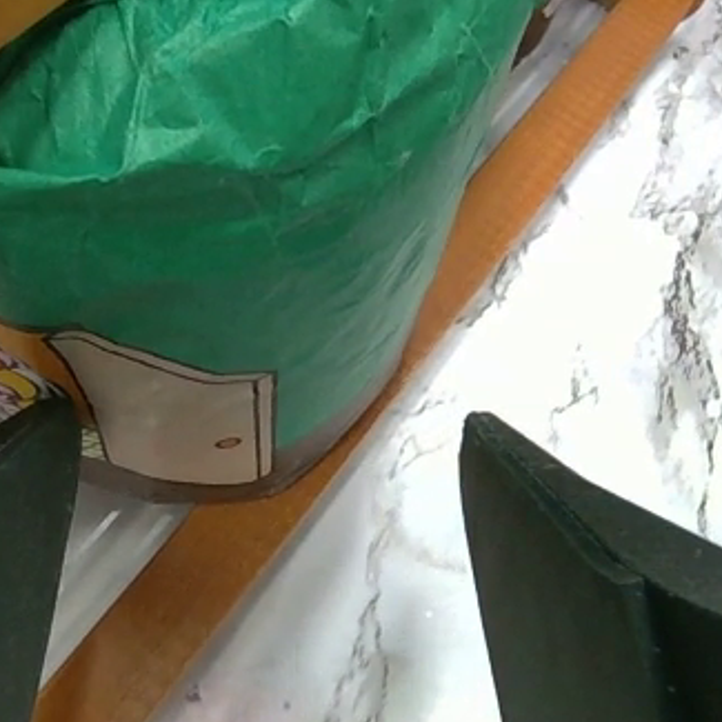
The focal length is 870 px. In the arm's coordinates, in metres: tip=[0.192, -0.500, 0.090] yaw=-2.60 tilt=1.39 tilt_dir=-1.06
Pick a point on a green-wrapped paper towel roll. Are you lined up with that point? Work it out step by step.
Green-wrapped paper towel roll: at (207, 161)
Going straight down, the gripper lands at: (264, 435)
Gap right in the picture ≈ -0.014 m
Gap up in the picture ≈ -0.004 m
Picture right, in the arm's axes = (cos(yaw), sin(yaw)) = (cos(-2.60), sin(-2.60)) = (-0.857, -0.516)
Picture up, in the arm's axes = (-sin(yaw), cos(yaw)) = (0.516, -0.857)
Move = gap right * picture right + gap up * picture up = -0.014 * (-0.857, -0.516) + (-0.004) * (0.516, -0.857) = (0.010, 0.011) m
Target = tip + move = (0.192, -0.500) + (0.010, 0.011) = (0.202, -0.489) m
Distance to move = sqrt(0.010^2 + 0.011^2) = 0.015 m
Lined up (within 0.02 m)? 0.015 < 0.02, so yes
